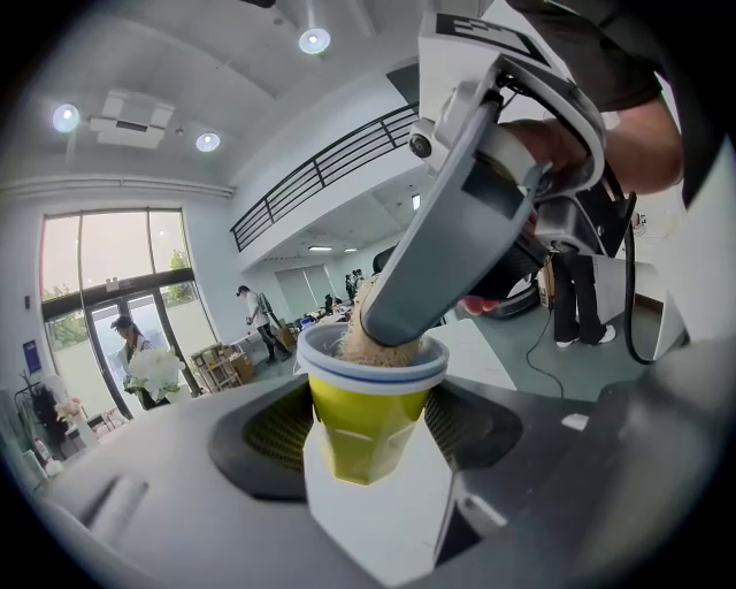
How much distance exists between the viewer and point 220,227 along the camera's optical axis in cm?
371.8

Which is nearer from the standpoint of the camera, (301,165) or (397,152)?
(397,152)

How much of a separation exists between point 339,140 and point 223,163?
3.854 m

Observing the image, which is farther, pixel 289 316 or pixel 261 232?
pixel 289 316

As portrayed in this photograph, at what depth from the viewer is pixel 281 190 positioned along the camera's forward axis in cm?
337.2

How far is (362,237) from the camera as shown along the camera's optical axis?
6298mm

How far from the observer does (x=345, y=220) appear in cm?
433.0

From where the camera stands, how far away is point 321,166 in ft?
9.807

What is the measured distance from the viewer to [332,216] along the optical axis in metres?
3.871

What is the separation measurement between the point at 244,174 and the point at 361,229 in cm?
383.5

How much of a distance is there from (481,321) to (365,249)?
17.640ft

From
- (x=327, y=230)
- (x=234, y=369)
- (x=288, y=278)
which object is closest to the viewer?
(x=234, y=369)

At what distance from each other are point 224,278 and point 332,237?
10.886ft

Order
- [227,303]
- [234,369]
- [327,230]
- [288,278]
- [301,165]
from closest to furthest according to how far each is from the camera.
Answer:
1. [234,369]
2. [301,165]
3. [227,303]
4. [327,230]
5. [288,278]

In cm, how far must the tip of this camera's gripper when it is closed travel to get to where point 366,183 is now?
317.5

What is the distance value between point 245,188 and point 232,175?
0.729m

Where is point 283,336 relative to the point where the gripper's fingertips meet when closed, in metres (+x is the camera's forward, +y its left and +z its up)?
(4.314, 2.268, -1.198)

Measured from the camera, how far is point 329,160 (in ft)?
9.577

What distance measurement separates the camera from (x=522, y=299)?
1.469m

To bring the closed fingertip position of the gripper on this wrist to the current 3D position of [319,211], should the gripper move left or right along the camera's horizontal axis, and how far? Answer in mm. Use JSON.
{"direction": "left", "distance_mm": 883}

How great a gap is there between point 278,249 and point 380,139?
373.7 centimetres

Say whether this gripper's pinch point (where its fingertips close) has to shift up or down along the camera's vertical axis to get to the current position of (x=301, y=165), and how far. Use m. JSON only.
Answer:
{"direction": "up", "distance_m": 2.673}

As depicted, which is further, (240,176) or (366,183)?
(240,176)

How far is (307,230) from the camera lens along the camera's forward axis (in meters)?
4.150

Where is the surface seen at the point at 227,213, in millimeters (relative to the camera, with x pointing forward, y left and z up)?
(3962, 3986, 2234)

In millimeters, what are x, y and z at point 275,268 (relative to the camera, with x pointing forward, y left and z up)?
(5248, 2937, 727)

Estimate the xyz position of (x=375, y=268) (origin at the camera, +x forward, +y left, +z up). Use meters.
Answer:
(1.470, -0.081, 0.191)
